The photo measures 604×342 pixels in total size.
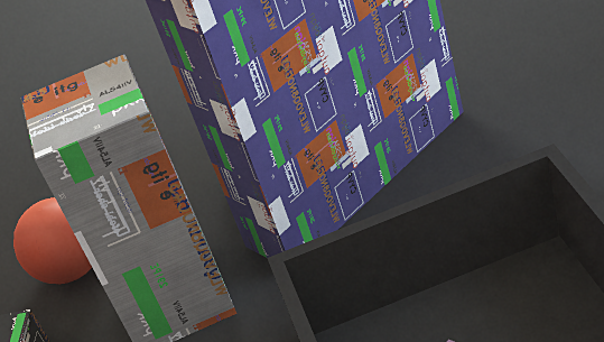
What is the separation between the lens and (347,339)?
2.361 ft

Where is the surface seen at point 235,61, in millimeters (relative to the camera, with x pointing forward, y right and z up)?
(682, -42, 69)

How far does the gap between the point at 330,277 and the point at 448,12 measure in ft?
1.236

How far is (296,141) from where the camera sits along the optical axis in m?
0.745

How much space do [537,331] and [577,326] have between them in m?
0.025

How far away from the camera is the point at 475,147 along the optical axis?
2.753 feet

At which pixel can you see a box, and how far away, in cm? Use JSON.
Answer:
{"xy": [126, 203], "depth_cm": 68.6}

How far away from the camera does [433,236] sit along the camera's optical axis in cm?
70.9

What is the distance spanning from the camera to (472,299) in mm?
718

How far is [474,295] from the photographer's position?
2.363 ft

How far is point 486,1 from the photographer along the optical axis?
0.990 meters

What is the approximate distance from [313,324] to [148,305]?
11.4 centimetres

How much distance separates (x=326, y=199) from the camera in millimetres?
787

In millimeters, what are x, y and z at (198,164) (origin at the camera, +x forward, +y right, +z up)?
(916, -88, 6)
